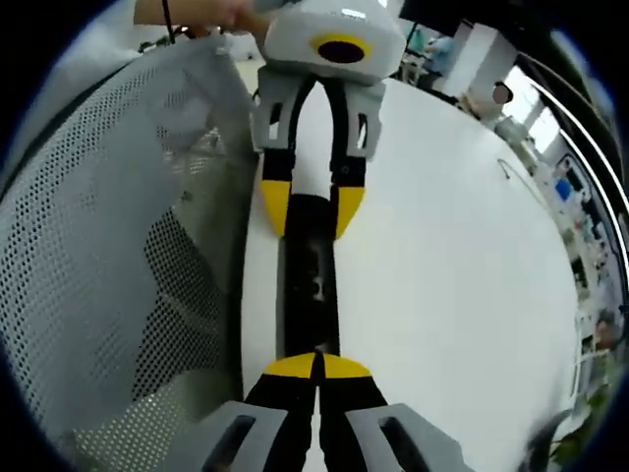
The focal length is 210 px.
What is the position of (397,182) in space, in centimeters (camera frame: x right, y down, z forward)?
(10.1, -8.7, 23.2)

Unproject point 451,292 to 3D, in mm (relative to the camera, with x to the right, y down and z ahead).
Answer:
(141, 41, 179)

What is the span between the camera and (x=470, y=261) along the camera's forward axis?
20.2cm

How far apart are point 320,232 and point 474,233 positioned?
22.4 centimetres

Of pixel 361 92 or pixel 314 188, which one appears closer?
pixel 361 92

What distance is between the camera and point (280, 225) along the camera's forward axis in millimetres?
154

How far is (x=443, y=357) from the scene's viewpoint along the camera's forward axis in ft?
0.487

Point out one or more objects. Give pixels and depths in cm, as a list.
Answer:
- remote (310, 286): 13.9 cm
- white table (452, 274): 18.8 cm

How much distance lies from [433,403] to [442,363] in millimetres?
40

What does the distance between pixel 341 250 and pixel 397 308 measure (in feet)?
0.230

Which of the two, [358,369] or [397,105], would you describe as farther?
[397,105]

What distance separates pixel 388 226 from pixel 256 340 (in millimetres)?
159

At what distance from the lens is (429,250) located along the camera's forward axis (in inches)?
7.71

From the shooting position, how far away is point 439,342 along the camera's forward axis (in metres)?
0.154

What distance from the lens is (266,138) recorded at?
4.74 inches

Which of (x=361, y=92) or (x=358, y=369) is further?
(x=361, y=92)

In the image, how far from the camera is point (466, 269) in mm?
195

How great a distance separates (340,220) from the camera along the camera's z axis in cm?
15.6
